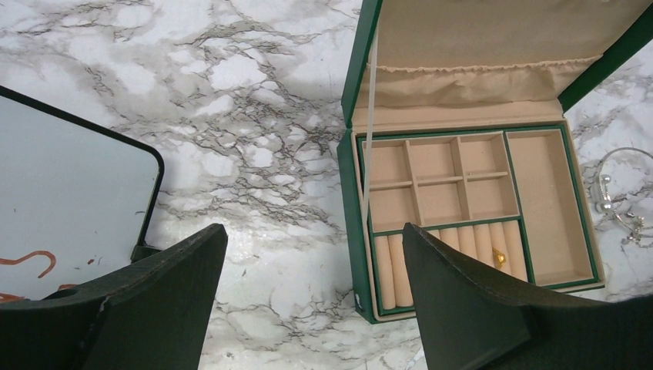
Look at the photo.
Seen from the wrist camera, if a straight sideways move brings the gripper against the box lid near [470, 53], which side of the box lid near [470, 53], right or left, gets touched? left
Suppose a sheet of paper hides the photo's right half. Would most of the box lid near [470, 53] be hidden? yes
